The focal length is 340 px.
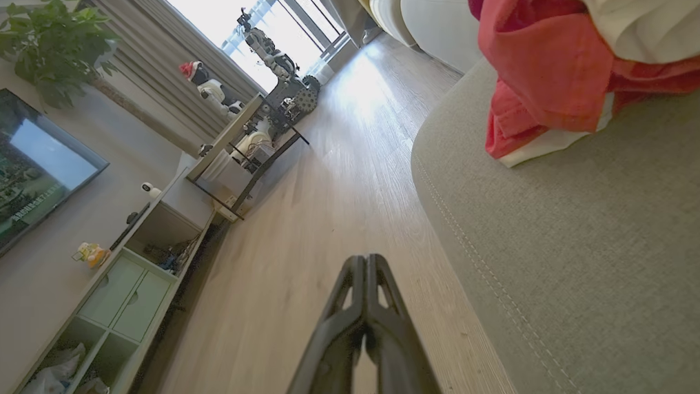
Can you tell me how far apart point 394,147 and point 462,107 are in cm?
98.5

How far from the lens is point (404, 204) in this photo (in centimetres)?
103.2

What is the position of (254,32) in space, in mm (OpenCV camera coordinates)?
(-865, -1492, 3203)

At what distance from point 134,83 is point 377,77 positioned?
2.62m

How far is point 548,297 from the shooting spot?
0.622ft

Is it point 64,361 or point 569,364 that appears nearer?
point 569,364

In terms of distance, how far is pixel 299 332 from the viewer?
100.8 cm

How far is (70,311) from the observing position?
1441mm

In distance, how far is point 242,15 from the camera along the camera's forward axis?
3.17 m

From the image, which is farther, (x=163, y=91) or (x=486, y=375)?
(x=163, y=91)

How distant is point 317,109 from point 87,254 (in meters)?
1.99

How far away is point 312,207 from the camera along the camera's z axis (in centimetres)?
160.2

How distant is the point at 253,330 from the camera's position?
4.048 feet

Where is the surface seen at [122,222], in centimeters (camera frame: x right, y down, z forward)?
(-149.9, 16.9, 230.5)

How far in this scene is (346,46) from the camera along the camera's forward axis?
3.66 m

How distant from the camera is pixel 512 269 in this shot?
0.22 metres

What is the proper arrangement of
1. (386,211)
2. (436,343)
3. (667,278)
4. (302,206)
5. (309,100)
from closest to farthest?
1. (667,278)
2. (436,343)
3. (386,211)
4. (302,206)
5. (309,100)

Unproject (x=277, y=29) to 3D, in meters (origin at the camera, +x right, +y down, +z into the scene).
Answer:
(-0.751, -1.731, 3.649)

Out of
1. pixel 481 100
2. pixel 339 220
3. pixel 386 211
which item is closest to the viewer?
pixel 481 100

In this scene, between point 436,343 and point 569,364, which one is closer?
point 569,364

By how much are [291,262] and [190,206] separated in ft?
4.20

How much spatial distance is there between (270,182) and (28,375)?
5.392 ft

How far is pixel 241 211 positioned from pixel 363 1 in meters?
1.88
